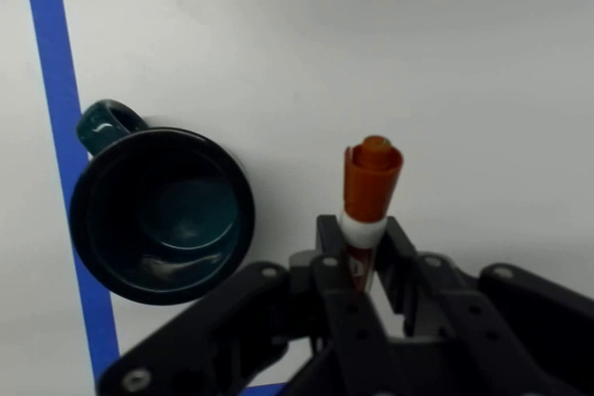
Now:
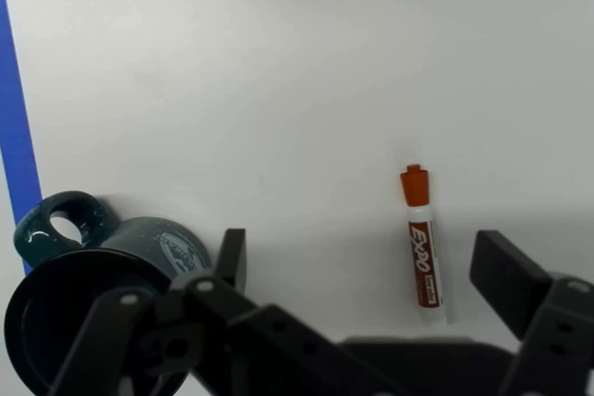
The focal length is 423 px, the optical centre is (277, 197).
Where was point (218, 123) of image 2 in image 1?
[255, 45]
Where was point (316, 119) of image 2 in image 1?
[347, 39]
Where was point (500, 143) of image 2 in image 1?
[514, 57]
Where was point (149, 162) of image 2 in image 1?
[190, 85]
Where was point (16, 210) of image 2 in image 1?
[59, 137]
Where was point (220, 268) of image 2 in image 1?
on the gripper
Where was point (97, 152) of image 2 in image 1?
[140, 77]
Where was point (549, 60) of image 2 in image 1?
out of view
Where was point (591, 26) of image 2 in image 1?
out of view
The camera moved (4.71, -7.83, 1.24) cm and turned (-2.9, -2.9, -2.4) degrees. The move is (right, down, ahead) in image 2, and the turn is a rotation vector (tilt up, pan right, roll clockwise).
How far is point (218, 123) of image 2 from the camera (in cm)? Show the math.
Same point in image 1: (255, 45)
Lens distortion: small
Corrected for the turn = (255, 45) rotated by (2.9, 2.9, 2.4) degrees = (283, 20)
Parallax in y = 20 - 123 = -103 px
Pixels from centre = 20 - 197 = -177 px
Depth = (focal length * move down - pixels from centre * move ahead) / parallax = (423 * (-7.83) - (-177) * 1.24) / (-103) = (-3312.09 - (-219.48)) / (-103) = -3092.61 / (-103) = 30.0 cm
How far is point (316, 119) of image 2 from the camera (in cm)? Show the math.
Same point in image 1: (347, 39)
Lens distortion: small
Corrected for the turn = (347, 39) rotated by (2.9, 2.9, 2.4) degrees = (378, 16)
Parallax in y = 16 - 119 = -103 px
Pixels from centre = 16 - 197 = -181 px
Depth = (focal length * move down - pixels from centre * move ahead) / parallax = (423 * (-7.83) - (-181) * 1.24) / (-103) = (-3312.09 - (-224.44)) / (-103) = -3087.65 / (-103) = 30.0 cm
